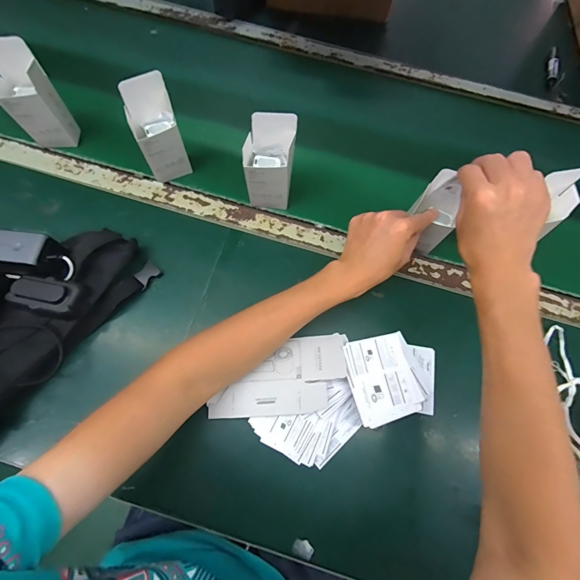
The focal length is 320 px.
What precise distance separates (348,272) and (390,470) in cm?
28.7

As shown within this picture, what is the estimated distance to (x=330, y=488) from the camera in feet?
1.539

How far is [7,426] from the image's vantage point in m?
0.403

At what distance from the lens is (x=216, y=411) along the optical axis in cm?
42.1

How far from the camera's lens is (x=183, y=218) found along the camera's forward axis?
0.522 metres

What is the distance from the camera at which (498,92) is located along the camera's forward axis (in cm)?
65.4

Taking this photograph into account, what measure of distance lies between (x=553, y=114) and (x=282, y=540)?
903 mm

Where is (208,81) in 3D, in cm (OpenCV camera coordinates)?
(-16.5, -42.3, 65.2)

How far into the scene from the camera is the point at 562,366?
46.4cm

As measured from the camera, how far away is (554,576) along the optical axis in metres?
0.228

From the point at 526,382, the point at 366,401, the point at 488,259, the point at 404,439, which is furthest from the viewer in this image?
the point at 404,439

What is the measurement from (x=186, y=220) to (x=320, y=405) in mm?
351

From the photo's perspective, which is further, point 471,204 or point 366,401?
point 366,401

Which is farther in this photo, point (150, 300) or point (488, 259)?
point (150, 300)

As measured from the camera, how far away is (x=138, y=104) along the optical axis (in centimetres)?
44.8

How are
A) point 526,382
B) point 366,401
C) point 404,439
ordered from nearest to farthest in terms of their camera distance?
point 526,382
point 366,401
point 404,439

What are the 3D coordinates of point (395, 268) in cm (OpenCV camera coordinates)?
(13.6, -2.8, 41.5)

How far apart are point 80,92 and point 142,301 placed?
1.370ft

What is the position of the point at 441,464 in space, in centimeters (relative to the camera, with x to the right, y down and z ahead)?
(20.1, 23.1, 42.5)

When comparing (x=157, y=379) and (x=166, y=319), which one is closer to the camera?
(x=157, y=379)

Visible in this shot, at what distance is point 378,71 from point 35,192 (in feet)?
2.221

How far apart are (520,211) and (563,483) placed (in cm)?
23.8

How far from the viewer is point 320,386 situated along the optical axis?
41.5 cm
